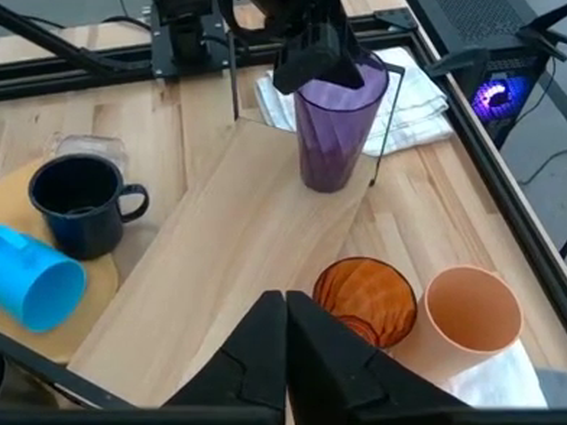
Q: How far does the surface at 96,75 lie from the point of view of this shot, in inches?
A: Maybe 29.5 in.
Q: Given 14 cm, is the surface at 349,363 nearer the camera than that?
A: yep
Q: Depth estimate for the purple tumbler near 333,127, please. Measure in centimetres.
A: The camera is 46.1 cm from the purple tumbler near 333,127.
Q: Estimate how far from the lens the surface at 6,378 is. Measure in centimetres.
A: Close to 34.5 cm.
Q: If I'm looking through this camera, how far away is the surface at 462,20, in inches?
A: The camera is 47.1 in from the surface at 462,20.
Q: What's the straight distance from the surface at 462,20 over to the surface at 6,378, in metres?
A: That's roughly 1.227 m.
